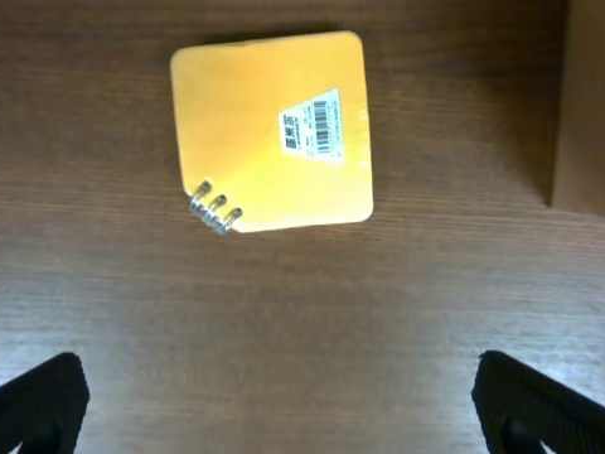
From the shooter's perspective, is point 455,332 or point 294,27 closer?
point 294,27

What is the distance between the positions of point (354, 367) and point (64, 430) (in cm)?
14.2

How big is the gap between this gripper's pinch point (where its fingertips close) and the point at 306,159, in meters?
0.099

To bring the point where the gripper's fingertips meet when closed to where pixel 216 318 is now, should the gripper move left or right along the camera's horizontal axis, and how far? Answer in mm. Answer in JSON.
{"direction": "left", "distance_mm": 37}

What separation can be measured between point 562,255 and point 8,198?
0.263m

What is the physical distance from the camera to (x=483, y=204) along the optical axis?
0.192m

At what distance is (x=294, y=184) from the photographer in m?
0.174

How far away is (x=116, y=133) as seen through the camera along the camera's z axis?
18.3 centimetres

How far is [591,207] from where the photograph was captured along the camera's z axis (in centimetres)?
17.6

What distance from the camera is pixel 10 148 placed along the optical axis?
18.3 centimetres

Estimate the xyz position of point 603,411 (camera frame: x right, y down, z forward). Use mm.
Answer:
(48, 30, 67)

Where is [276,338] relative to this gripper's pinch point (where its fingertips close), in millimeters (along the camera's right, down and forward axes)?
(-8, 20, 103)

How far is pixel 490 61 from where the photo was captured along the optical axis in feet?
0.604

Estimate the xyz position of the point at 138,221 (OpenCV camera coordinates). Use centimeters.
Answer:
(-7.7, -0.3, 18.9)

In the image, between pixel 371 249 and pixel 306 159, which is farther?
pixel 371 249

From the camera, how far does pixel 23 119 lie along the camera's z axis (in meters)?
0.181

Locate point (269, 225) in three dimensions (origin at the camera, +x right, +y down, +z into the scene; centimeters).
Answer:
(-1.5, -0.1, 17.9)

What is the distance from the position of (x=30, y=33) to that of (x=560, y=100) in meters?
0.239

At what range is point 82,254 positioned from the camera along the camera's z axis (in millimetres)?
190

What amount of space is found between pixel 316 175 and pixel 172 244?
0.076m

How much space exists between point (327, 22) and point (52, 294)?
181mm

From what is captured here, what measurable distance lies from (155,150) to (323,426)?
0.158 meters

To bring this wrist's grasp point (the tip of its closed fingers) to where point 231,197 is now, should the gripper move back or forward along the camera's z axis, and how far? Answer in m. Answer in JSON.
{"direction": "forward", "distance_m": 0.079}

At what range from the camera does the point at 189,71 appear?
0.166m

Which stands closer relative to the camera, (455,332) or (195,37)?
(195,37)
